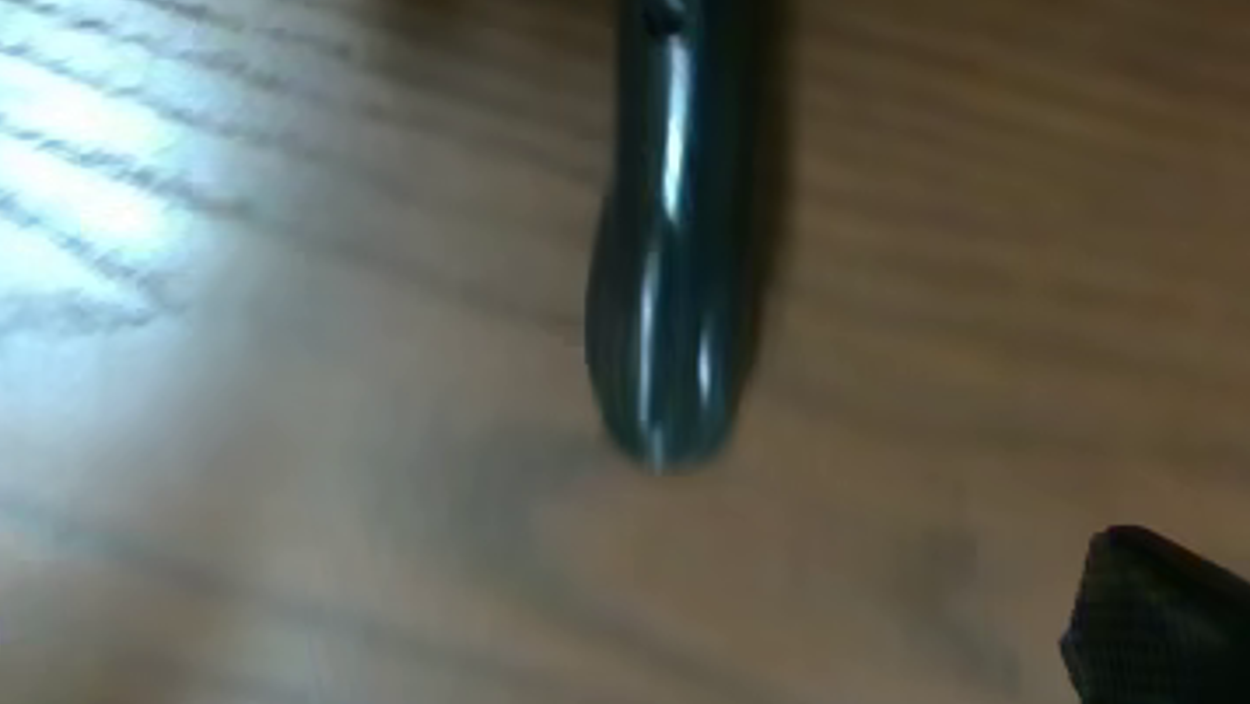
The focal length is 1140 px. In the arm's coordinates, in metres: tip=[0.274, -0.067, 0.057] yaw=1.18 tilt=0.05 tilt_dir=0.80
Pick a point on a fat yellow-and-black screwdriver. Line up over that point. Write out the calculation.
Fat yellow-and-black screwdriver: pixel (674, 302)
Spot straight below the gripper: (497, 239)
Error right in the picture ≈ 0.021 m
Error up in the picture ≈ 0.001 m
Picture right, in the arm's axes = (cos(yaw), sin(yaw)) = (cos(1.18), sin(1.18)) = (0.381, 0.925)
Picture up, in the arm's axes = (-sin(yaw), cos(yaw)) = (-0.925, 0.381)
Move = error right × picture right + error up × picture up = 0.021 × (0.381, 0.925) + 0.001 × (-0.925, 0.381) = (0.007, 0.020) m
Goal = tip + move = (0.274, -0.067) + (0.007, 0.020) = (0.281, -0.047) m
Length of the move = √(0.007² + 0.020²) = 0.021 m
Already lined up (within 0.02 m)? 0.021 ≥ 0.02, so no
